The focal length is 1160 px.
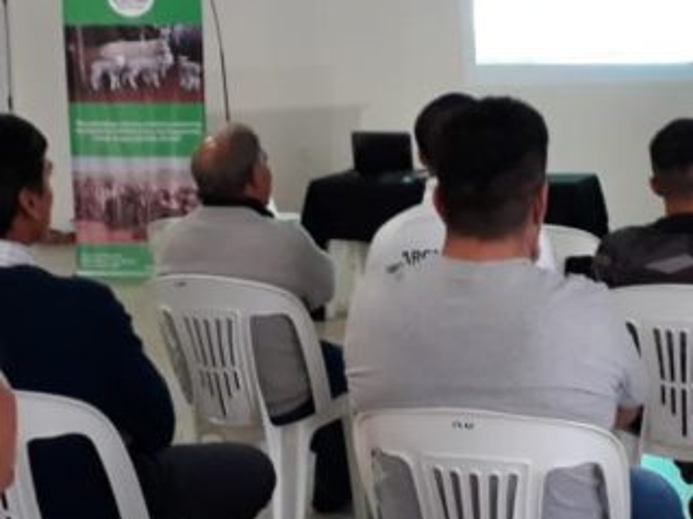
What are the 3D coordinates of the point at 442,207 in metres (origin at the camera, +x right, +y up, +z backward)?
(0.17, 0.09, -2.02)

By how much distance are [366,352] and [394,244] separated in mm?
1315

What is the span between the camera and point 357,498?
3.23 meters

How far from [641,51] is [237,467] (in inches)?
191

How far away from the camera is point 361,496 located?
323 cm

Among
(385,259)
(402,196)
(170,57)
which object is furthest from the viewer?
(170,57)

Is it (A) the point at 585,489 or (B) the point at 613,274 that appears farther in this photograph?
(B) the point at 613,274

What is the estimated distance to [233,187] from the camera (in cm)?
323

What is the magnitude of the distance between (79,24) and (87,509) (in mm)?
5270

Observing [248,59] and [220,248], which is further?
[248,59]

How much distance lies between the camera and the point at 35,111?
8734 mm

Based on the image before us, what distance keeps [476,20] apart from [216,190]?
13.7ft

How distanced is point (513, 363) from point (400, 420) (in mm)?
207

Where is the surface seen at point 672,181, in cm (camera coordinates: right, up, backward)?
(80, 19, -278)

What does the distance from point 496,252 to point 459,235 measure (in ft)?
0.23

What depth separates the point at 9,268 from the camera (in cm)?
205

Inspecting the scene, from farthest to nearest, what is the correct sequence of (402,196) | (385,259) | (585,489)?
1. (402,196)
2. (385,259)
3. (585,489)

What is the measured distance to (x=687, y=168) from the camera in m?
2.74

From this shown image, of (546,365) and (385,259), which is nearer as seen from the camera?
(546,365)

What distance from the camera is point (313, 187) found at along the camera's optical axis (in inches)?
237

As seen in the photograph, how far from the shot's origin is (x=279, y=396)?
2.99 m

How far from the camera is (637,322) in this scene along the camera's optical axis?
2.63m

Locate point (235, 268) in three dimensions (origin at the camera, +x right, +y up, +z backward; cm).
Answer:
(-29, -2, -314)
